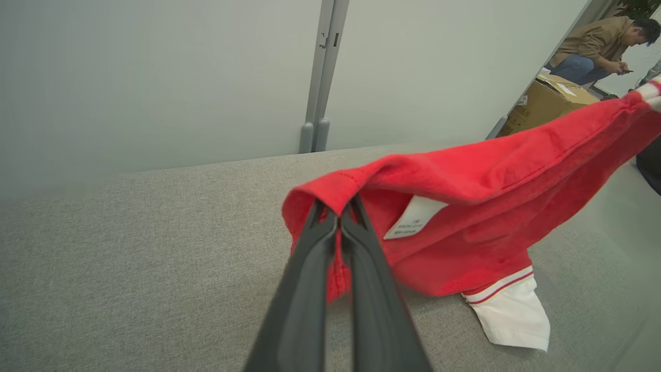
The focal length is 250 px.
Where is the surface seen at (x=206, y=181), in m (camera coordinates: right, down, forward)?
(-0.174, 0.006, 0.353)

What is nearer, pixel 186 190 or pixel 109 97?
pixel 186 190

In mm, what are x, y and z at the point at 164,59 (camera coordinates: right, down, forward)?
(-299, -214, 443)

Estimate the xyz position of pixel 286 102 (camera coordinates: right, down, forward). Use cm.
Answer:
(-10.9, -19.2, 64.0)

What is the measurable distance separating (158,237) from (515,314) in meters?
0.421

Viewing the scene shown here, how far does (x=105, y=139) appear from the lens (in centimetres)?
47.7

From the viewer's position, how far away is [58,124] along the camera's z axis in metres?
0.413

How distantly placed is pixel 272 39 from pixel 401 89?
1.388ft

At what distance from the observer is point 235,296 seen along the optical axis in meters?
0.253

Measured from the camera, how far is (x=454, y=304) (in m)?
0.297

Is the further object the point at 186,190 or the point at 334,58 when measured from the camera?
the point at 334,58

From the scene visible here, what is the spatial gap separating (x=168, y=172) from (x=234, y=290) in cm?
20.4

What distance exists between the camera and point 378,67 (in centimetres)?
69.1

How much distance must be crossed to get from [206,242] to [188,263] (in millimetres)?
29

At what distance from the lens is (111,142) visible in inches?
19.17

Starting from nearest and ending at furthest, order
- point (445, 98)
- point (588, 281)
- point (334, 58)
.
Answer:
point (588, 281) → point (334, 58) → point (445, 98)

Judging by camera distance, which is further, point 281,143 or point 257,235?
point 281,143

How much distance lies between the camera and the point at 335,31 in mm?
580

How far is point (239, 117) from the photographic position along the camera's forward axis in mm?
606

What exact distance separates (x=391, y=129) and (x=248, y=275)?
738 millimetres

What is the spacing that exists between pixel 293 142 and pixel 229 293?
535 mm

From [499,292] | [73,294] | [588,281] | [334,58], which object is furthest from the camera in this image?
[334,58]

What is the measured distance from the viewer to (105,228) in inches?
10.85
